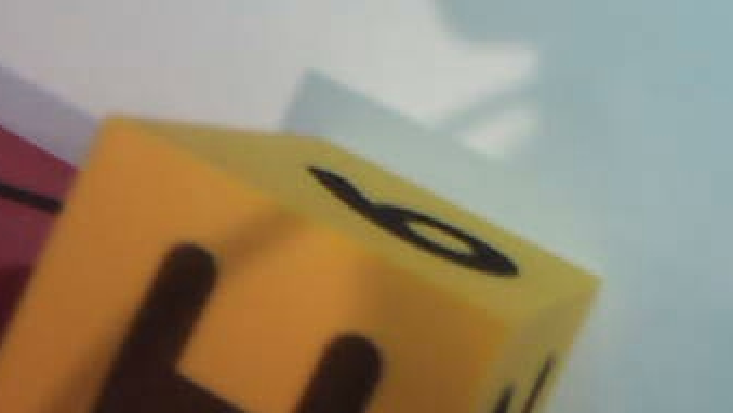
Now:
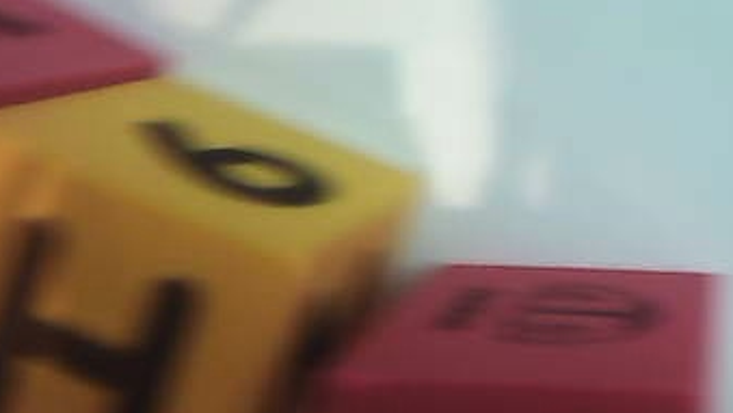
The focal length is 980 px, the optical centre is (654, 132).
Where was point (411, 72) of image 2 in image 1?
hidden
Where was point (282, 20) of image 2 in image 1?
hidden
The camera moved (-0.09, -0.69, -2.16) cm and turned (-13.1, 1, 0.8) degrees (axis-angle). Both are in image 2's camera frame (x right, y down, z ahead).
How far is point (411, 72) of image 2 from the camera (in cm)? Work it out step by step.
Same point in image 1: hidden, so can't triangulate
Estimated depth ≈ 17.1 cm
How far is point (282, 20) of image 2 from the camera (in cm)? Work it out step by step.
Same point in image 1: hidden, so can't triangulate
Estimated depth ≈ 17.3 cm
